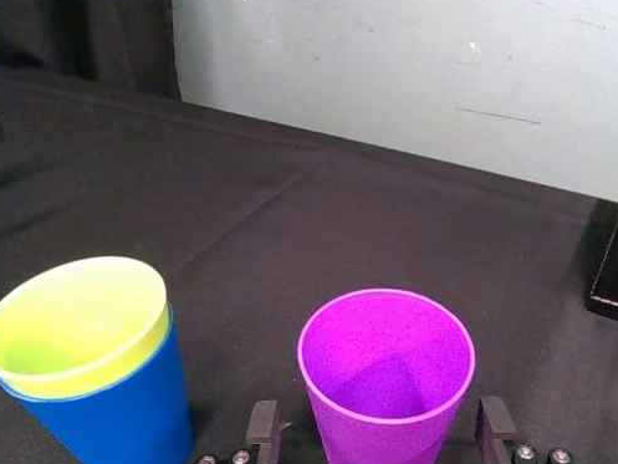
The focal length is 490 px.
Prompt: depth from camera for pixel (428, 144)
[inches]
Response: 30.2in

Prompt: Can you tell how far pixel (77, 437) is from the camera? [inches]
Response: 7.1in

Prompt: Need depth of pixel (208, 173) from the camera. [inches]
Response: 18.7in

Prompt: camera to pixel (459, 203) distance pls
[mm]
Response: 405mm

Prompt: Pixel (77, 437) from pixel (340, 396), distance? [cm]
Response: 10.5cm

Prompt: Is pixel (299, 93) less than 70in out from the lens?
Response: yes

